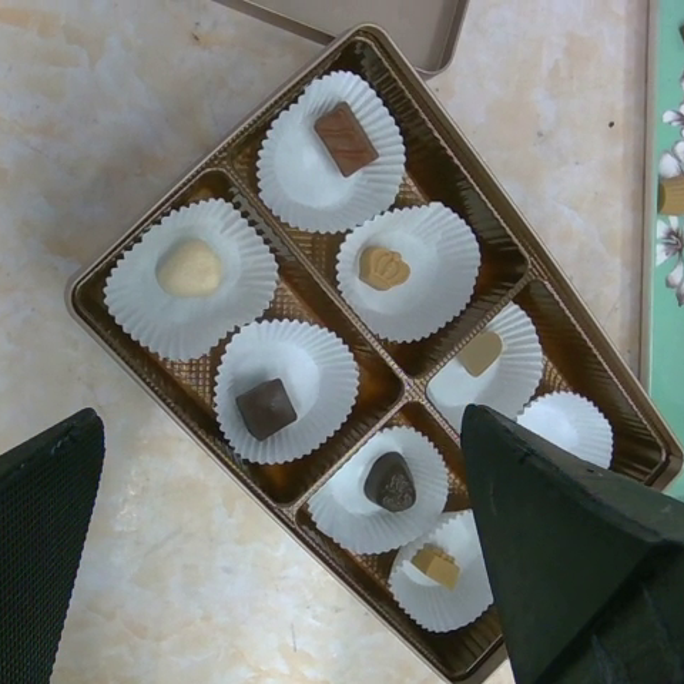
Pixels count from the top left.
Does the gold-brown chocolate box at 451,178 come before or after the image centre in a left-to-right scan?
after
Does a leftward nudge carry the gold-brown chocolate box at 451,178 away from the centre or toward the centre of the image?
toward the centre
